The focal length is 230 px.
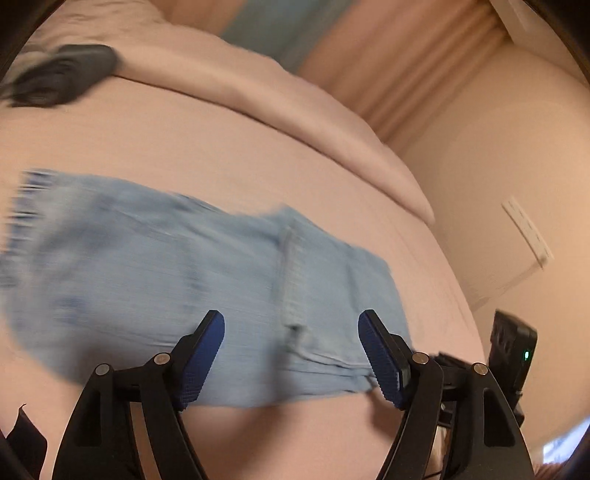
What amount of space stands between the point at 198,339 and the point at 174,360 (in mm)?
17

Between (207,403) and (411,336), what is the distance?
12.75 inches

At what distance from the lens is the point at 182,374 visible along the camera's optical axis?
62 millimetres

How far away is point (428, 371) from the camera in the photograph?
0.06m

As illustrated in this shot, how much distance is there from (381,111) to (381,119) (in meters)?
0.05

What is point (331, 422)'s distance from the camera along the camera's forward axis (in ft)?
0.56

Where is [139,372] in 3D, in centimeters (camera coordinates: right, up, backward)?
(-5.5, -4.5, -5.8)

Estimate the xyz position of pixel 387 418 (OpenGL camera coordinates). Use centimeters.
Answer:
(11.3, -20.7, -19.8)

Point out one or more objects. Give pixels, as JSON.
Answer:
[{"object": "pink bed sheet", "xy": [184, 147]}, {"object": "pants", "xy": [177, 280]}]

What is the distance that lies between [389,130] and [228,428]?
1.44 m

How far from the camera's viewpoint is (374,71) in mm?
863

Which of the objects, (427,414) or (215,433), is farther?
(215,433)

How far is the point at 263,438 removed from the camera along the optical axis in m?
0.14

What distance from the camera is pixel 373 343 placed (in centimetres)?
9.2

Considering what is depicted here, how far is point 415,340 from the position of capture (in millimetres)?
320

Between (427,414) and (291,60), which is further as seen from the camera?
(291,60)

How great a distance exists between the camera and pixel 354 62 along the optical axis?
0.83 meters
